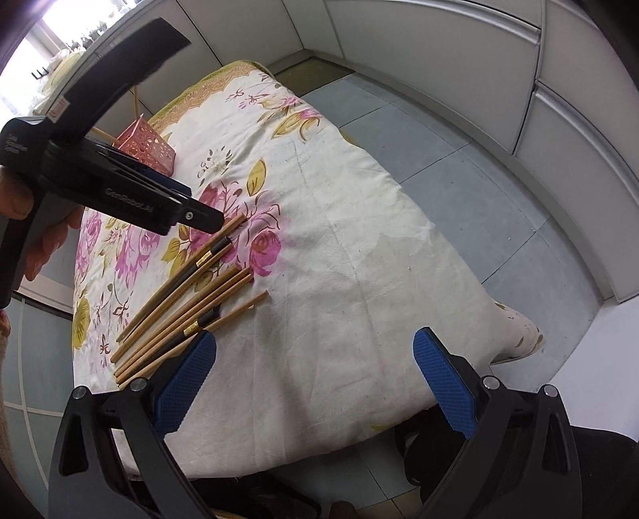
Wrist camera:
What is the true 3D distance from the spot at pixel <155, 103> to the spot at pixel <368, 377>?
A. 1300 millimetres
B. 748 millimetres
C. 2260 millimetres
A. 1300 millimetres

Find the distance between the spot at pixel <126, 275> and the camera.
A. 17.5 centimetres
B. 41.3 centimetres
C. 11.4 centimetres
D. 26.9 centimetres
D. 26.9 centimetres

